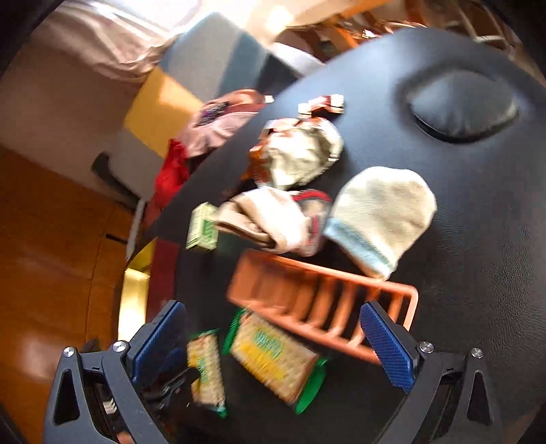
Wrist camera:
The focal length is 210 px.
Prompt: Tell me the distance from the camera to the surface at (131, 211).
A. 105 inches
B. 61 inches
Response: B

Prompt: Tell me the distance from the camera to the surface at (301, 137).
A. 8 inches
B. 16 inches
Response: A

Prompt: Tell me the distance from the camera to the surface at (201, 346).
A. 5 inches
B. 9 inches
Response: B

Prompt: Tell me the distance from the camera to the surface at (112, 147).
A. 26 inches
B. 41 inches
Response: B

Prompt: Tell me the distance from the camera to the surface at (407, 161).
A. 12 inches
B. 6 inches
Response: B

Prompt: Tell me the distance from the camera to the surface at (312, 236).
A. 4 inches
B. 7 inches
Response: B

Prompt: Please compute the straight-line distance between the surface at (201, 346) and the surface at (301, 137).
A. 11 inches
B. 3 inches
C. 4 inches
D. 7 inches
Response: A

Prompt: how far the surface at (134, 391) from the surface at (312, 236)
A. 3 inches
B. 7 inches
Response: B

